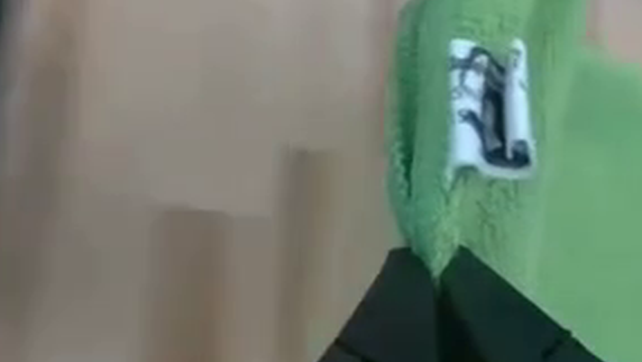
Input: What's the distance from my viewpoint to the spot at 7,104? Measure in centimetres.
Output: Around 24.4 cm.
Input: Tell me the distance from the viewpoint to the spot at 279,356. Measure in centimetres.
Output: Around 24.4 cm.
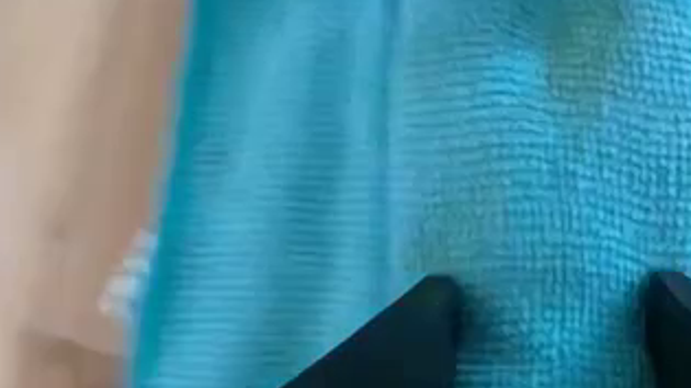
Input: What's the distance from my viewpoint to the towel at pixel 551,275? Measure in centimetres.
Output: Around 9.9 cm.
Input: Tell me the distance from the viewpoint to the spot at 564,367. Measure in centimetres.
Output: Around 9.8 cm.
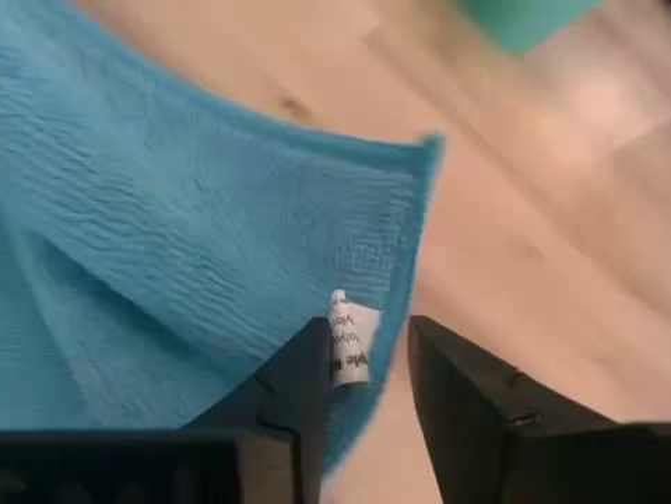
Input: What's the distance from my viewpoint to the small white tag at pixel 351,340? Measure in centimetres.
Output: Around 10.6 cm.
Input: Tell me the distance from the viewpoint to the spot at 475,298. Measure in centimetres.
Output: Around 18.3 cm.
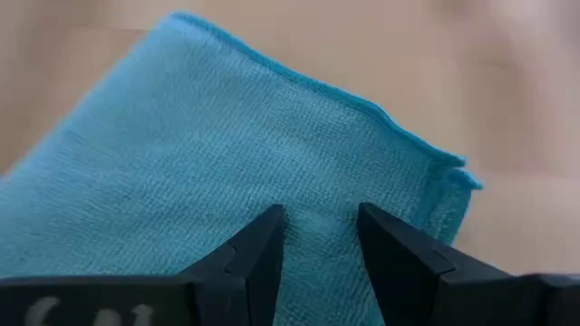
Input: What's the distance from my viewpoint to the blue towel at pixel 227,172? Measure in centimetres.
Output: Around 11.4 cm.
Input: Tell me the distance from the viewpoint to the spot at 487,55. Measure in centimetres.
Output: Around 14.4 cm.
